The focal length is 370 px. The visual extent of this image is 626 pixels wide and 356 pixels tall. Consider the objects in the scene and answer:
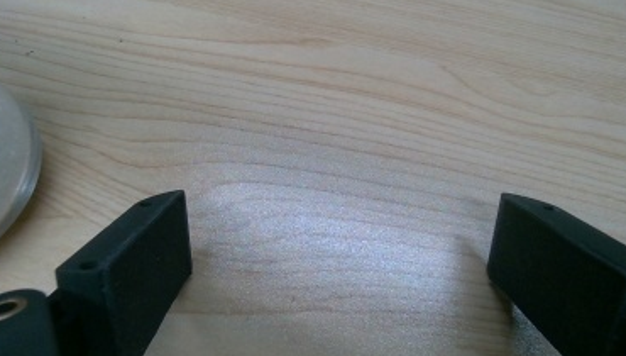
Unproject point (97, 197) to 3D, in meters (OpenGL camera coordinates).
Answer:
(-0.087, -0.008, -0.145)

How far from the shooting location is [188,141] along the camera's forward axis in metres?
0.158

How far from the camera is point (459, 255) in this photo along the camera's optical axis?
0.139 meters

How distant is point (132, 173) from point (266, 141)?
0.187ft

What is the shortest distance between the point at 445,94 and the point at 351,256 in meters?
0.091

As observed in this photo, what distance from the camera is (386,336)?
0.125 m

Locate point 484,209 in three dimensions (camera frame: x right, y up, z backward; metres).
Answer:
(0.069, -0.013, -0.148)

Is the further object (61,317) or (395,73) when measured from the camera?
(395,73)

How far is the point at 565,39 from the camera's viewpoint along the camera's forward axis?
7.56 inches

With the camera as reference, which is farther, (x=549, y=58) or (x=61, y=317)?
(x=549, y=58)

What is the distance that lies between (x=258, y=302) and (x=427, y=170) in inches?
3.39

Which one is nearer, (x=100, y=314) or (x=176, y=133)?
(x=100, y=314)

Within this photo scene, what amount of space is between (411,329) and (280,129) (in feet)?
0.312

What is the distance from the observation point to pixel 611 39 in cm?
19.3

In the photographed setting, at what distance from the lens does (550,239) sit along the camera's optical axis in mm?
81

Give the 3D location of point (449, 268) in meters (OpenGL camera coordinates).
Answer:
(0.050, -0.034, -0.137)

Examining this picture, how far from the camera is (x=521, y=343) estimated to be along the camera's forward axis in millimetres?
124

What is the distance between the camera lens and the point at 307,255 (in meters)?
0.137

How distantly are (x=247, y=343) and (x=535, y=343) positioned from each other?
92mm

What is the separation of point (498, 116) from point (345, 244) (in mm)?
94

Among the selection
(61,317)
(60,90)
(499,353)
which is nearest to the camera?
(61,317)

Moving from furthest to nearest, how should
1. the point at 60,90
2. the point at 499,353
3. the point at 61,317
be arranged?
the point at 60,90 > the point at 499,353 > the point at 61,317

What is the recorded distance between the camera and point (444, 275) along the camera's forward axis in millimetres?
135
